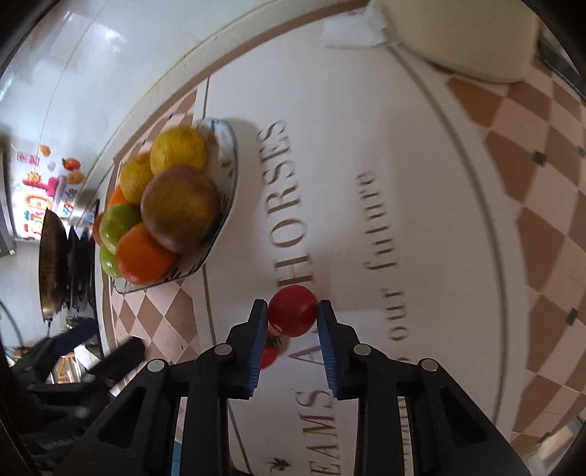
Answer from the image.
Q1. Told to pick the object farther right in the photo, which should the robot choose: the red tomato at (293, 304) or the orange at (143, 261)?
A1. The red tomato.

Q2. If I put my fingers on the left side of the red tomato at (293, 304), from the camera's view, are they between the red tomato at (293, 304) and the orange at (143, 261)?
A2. Yes.

